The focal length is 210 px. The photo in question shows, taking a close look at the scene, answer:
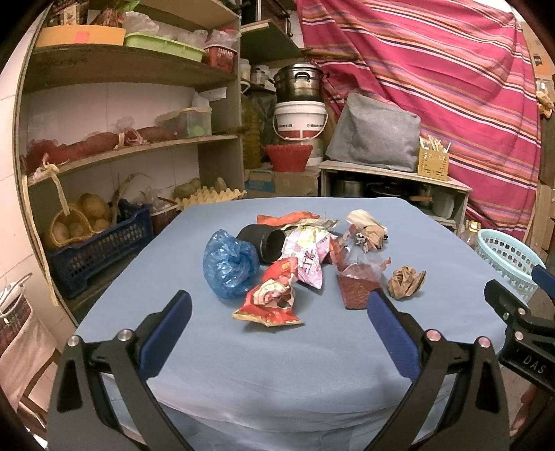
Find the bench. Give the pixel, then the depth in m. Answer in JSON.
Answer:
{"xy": [277, 367], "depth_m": 0.175}

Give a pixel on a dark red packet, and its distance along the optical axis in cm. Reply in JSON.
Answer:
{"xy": [357, 288], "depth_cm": 25.9}

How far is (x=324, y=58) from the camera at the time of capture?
41.13 inches

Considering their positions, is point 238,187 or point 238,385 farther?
point 238,187

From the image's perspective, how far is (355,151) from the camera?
3.345 ft

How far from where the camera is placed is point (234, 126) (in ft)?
2.882

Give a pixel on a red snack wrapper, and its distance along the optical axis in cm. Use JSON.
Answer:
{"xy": [273, 298], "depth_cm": 21.9}

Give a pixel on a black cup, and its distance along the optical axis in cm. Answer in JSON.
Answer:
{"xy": [265, 241], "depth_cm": 32.1}

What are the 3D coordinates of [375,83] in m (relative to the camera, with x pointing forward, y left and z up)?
(0.976, -0.590, 0.877)

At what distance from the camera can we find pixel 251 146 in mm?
1078

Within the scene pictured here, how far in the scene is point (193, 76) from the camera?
676 millimetres

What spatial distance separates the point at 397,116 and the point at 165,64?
3.253 feet

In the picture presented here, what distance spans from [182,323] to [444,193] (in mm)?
1155

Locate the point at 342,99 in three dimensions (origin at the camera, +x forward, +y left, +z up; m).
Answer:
(1.129, -0.408, 0.807)

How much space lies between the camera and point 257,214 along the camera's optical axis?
547 millimetres

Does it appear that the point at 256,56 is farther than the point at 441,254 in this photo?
Yes

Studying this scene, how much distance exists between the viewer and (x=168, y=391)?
13.9 centimetres

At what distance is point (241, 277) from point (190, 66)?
757 millimetres

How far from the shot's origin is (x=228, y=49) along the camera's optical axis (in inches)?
25.14

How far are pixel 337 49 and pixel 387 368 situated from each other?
1.552 m

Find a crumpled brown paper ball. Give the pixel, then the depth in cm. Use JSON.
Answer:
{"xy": [406, 281], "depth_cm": 23.3}

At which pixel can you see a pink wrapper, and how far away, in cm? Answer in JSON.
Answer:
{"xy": [307, 258], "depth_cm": 30.0}

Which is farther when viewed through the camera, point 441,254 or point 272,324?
point 441,254
